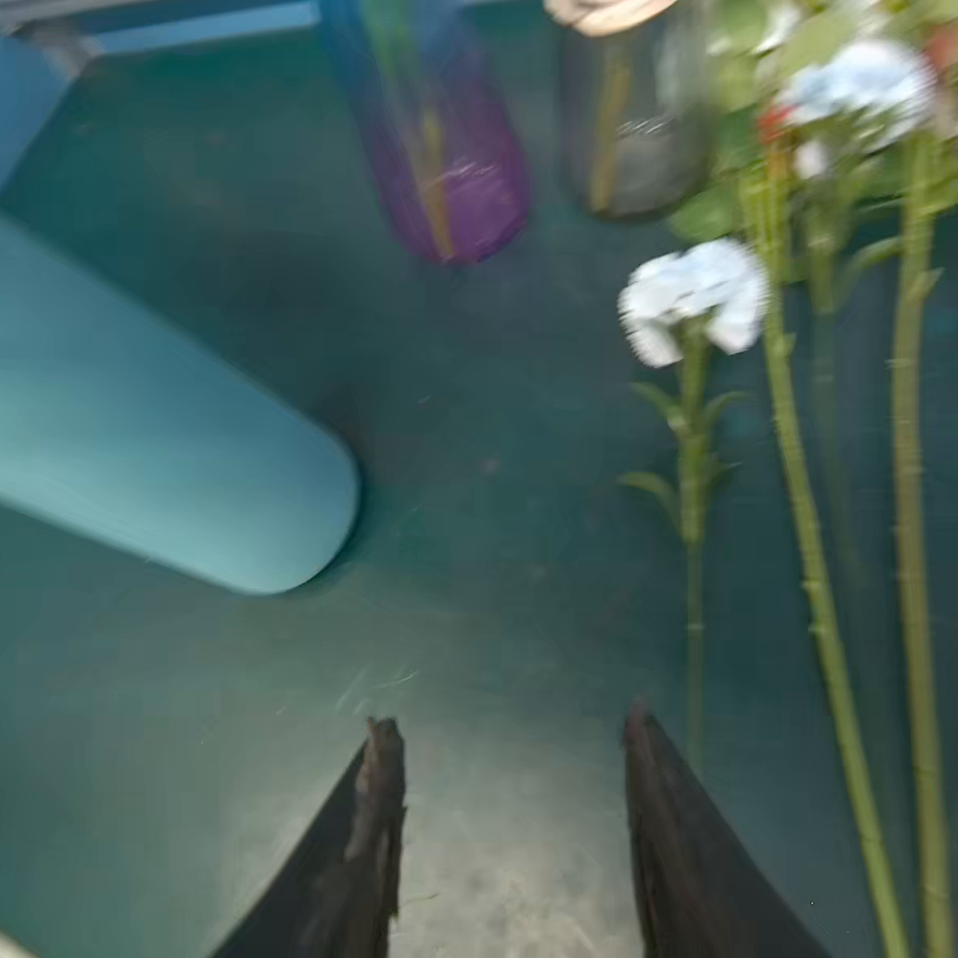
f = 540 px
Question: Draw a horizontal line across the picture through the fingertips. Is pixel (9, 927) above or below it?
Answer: below

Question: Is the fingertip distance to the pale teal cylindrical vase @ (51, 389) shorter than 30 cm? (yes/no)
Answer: yes

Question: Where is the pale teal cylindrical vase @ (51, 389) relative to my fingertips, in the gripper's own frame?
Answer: 15.0 cm to the left, 2.7 cm up, 10.3 cm forward

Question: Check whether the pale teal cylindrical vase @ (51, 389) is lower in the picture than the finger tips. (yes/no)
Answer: no

